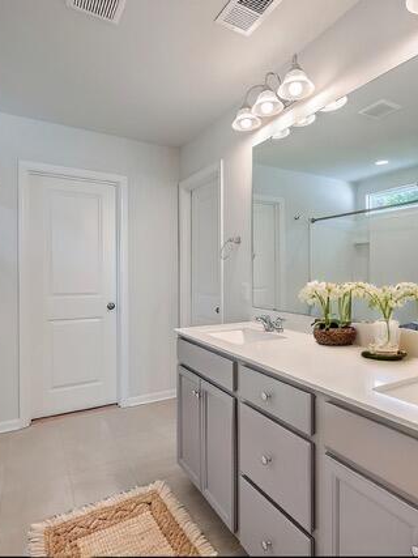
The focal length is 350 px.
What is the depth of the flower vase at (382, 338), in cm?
138.4
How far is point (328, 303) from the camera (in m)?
1.69
